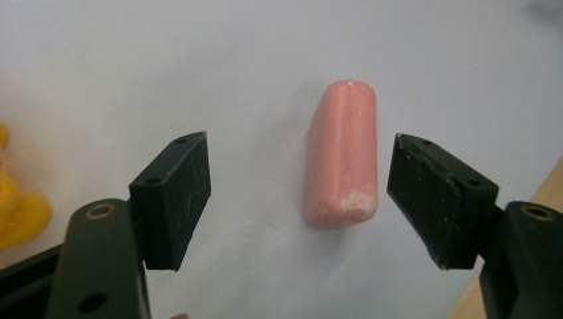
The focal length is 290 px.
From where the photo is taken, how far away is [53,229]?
0.547 ft

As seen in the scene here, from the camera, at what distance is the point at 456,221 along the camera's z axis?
0.076 metres

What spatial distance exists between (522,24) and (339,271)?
284 mm

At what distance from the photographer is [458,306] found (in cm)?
17.4

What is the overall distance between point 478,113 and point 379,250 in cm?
14.1

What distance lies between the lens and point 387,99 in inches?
8.72

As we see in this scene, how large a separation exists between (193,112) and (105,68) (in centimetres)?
7.3

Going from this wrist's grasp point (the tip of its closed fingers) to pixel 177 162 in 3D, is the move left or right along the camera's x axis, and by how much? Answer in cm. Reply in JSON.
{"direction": "left", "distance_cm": 3.5}

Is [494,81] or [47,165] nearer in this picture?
[47,165]

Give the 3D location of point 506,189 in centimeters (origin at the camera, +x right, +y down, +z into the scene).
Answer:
(16.2, 2.1, 20.6)

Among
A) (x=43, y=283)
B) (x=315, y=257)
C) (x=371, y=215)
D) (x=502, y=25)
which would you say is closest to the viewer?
(x=43, y=283)

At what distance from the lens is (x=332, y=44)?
233 millimetres

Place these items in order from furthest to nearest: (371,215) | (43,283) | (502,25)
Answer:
(502,25) > (371,215) > (43,283)

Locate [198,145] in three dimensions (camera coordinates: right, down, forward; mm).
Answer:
(-28, -5, 98)

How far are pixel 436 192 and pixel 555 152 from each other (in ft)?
0.715

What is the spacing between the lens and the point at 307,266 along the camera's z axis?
17.4 cm

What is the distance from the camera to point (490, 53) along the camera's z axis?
24.9 centimetres

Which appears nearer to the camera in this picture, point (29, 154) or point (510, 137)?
point (29, 154)

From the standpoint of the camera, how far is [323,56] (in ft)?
0.749

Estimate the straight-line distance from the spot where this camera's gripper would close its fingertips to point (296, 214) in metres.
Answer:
0.086

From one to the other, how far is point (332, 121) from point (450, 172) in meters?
0.078

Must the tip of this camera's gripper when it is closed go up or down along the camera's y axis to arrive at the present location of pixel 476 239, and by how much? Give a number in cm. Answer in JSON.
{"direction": "down", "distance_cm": 2.6}

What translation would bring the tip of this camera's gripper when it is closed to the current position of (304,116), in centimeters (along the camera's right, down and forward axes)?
(1.2, -2.7, 10.1)

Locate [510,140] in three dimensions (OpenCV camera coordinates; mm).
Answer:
(177, -15, 221)

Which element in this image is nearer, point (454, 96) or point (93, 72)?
point (93, 72)

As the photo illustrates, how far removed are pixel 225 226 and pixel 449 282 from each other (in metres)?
0.144

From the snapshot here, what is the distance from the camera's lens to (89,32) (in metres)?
0.215
